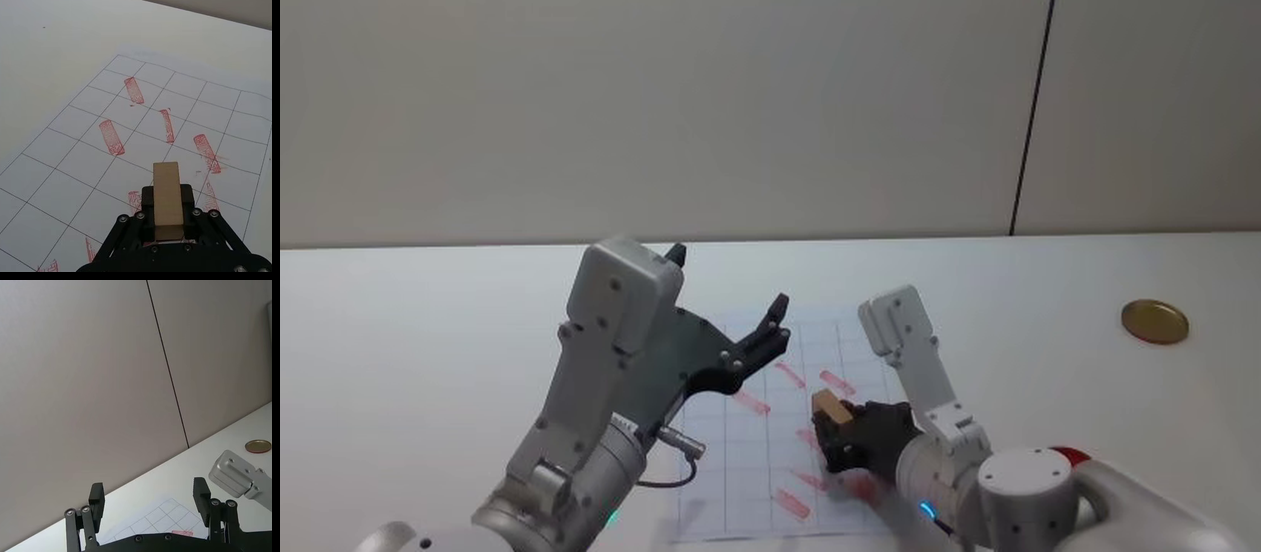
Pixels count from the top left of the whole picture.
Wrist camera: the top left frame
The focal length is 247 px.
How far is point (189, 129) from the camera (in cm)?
22.1
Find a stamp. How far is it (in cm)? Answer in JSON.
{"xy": [167, 196], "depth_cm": 15.5}
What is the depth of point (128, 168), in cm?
20.3
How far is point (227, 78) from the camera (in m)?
0.253
